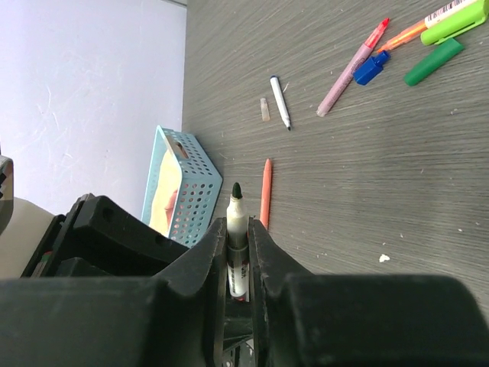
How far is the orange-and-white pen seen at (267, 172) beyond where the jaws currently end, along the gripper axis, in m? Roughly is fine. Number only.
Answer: 0.20
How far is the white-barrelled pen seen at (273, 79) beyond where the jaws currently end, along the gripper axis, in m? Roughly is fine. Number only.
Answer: 0.29
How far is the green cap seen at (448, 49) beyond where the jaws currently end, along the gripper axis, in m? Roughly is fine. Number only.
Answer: 0.13
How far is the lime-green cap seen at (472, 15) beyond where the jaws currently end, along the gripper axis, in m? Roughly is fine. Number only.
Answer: 0.13
